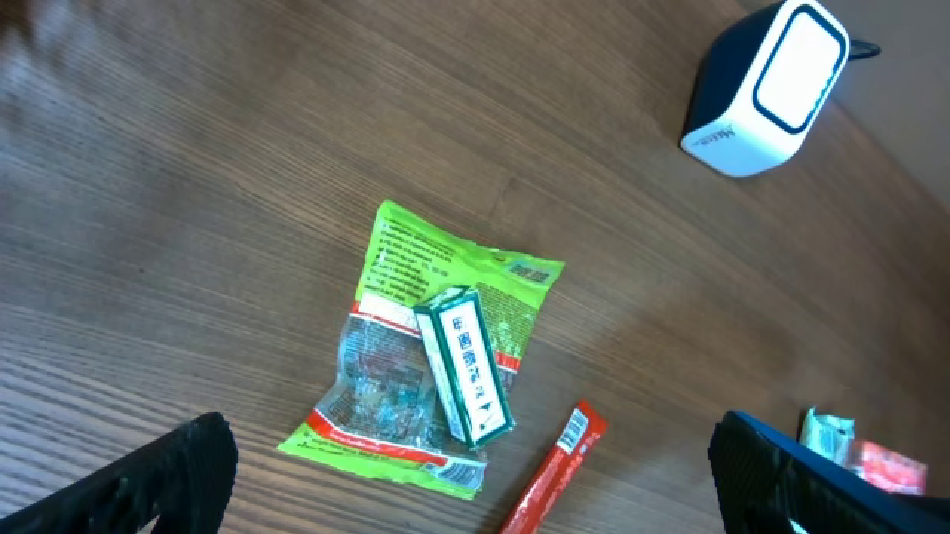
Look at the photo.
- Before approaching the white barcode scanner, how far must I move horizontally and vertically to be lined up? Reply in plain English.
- 23.5 cm right and 5.6 cm up to line up with the white barcode scanner.
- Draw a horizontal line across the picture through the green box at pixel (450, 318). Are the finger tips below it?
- Yes.
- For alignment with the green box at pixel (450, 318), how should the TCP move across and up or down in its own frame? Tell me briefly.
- Move 1.5 cm left and 7.9 cm down.
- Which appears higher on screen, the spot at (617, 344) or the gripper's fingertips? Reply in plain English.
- In the image, the spot at (617, 344) appears higher than the gripper's fingertips.
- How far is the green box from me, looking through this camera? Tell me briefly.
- Somewhere near 28.4 cm.
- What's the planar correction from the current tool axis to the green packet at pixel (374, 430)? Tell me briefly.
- It's 5.9 cm left and 13.7 cm down.
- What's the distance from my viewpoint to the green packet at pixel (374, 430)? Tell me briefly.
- Estimated at 28.2 cm.
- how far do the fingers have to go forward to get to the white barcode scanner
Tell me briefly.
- About 33.6 cm.
